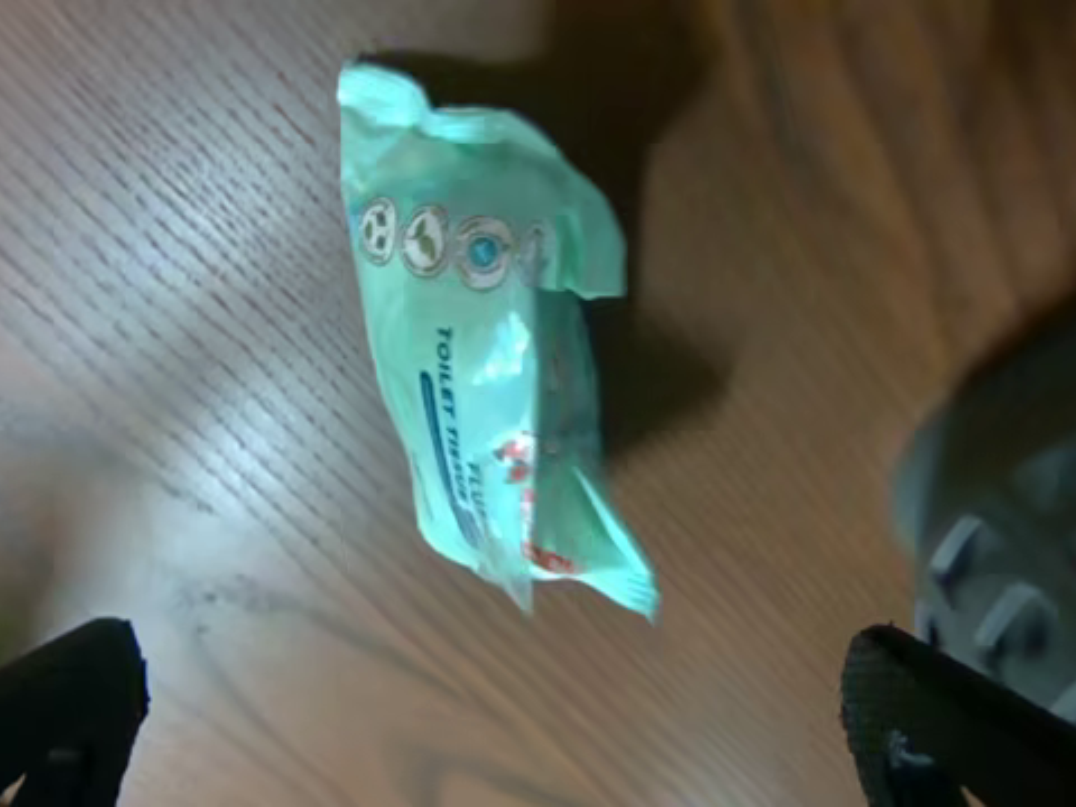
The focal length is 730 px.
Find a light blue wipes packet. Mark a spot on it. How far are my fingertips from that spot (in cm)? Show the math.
Where the fingertips would meet: pixel (482, 662), depth ≈ 9.5 cm
Light blue wipes packet: pixel (487, 238), depth ≈ 13.1 cm
Ahead = object depth − fingertip depth = 13.1 − 9.5 = 3.6 cm
Right of the fingertips ≈ 0.1 cm
Down from the fingertips ≈ -6.4 cm
Straight-line distance = √(ahead² + right² + down²) = √(3.6² + 0.1² + (-6.4)²) = 7.3 cm
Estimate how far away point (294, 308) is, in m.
0.189
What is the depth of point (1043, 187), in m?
0.172
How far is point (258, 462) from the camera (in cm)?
21.2
